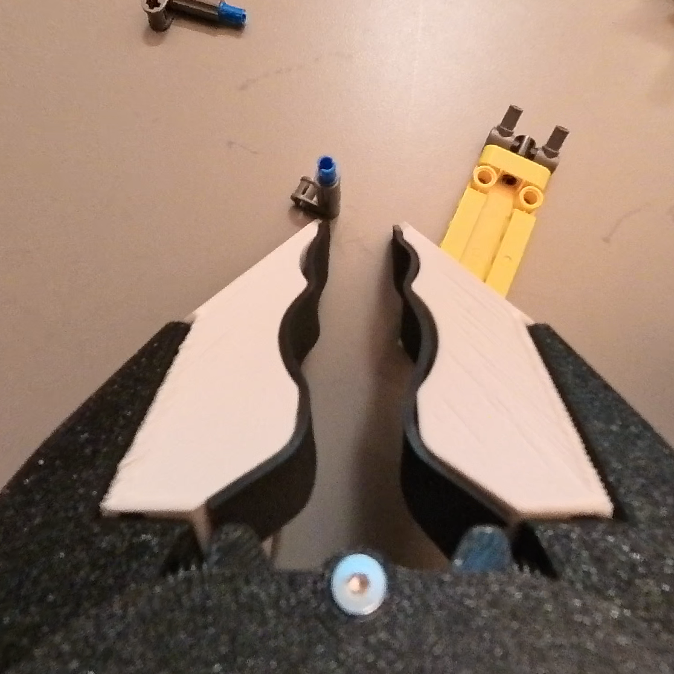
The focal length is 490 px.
Question: I need to know which of point [197, 109] and point [156, 496] is farther from the camera.
Answer: Point [197, 109]

Question: is point [426, 371] more distant from the lens than point [55, 389]
Answer: No

Question: From the camera's point of view, is point [576, 180] more than 0.1 m away?
Answer: Yes

Question: Quick one: depth of point [453, 223]? (Unit: m)
Answer: 0.146 m

Question: What's the depth of point [301, 535] in this frame? (Unit: m)
Answer: 0.145 m

